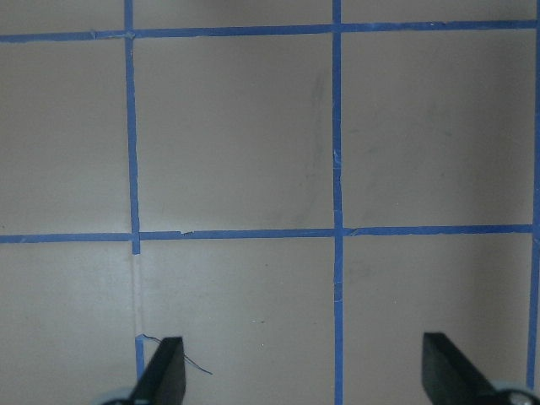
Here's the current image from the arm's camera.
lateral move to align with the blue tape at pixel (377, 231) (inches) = 4.4 to the right
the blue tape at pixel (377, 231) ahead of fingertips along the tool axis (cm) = 31.2
